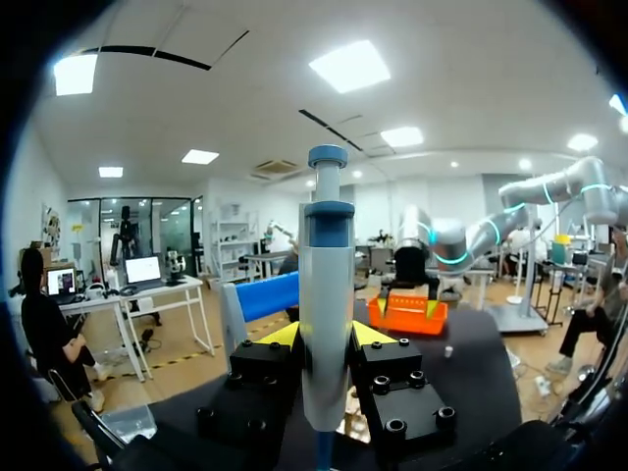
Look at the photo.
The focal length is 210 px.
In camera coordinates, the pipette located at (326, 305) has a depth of 0.08 m.
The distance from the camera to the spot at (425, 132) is 2.64 m.
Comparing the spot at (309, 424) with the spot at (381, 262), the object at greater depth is the spot at (381, 262).
